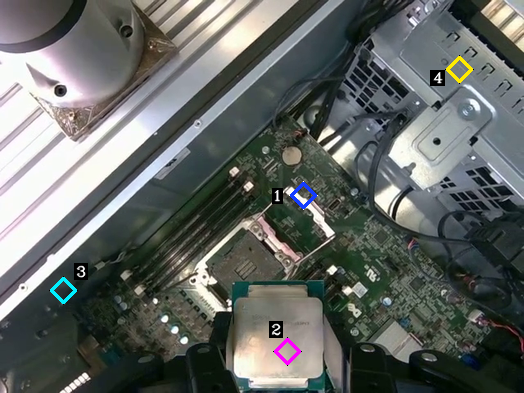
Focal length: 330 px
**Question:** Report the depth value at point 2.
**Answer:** approx. 15 cm

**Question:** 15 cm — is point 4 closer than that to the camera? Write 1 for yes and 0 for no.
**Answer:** 0

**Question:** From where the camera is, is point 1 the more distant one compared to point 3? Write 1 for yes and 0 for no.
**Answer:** 1

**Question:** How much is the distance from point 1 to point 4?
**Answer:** approx. 17 cm

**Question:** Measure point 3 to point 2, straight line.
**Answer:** approx. 21 cm

